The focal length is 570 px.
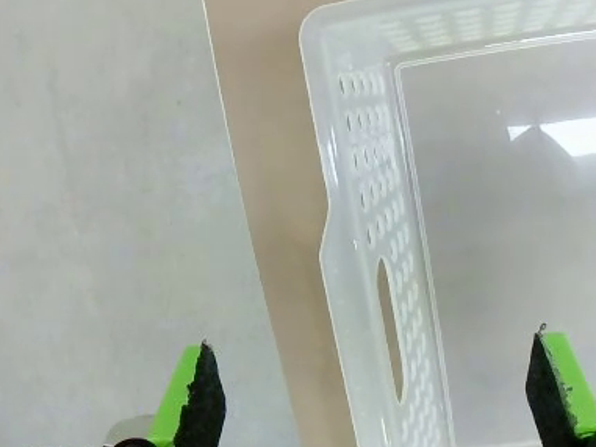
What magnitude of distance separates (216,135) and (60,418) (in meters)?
1.047

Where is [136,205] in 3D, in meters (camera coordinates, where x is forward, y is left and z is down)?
(1.308, 0.382, -0.040)

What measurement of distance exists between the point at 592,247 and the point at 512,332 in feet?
0.167

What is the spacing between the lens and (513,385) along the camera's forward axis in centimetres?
23.8

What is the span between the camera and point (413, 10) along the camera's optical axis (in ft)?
0.496

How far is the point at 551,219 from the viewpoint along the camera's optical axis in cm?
21.7

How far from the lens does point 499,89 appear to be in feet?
0.695

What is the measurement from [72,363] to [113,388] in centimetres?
14.3

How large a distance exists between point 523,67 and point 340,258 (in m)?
0.110

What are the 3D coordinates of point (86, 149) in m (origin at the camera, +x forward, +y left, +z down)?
(1.315, 0.518, -0.176)

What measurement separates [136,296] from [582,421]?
4.467 feet

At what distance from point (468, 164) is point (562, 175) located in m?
0.039

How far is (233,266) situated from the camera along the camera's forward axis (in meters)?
1.272

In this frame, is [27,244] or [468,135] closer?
[468,135]

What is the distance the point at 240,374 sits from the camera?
4.392ft

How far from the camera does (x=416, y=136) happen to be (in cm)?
22.6

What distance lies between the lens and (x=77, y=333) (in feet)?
4.814

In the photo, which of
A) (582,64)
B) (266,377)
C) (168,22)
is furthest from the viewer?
(266,377)

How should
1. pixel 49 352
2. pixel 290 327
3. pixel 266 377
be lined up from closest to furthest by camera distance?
1. pixel 290 327
2. pixel 266 377
3. pixel 49 352

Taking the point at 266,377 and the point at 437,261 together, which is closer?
the point at 437,261

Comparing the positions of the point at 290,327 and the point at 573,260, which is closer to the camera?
the point at 573,260

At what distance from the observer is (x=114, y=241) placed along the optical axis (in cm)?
135.1

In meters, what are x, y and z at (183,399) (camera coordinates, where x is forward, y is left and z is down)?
(0.122, 0.026, 0.039)
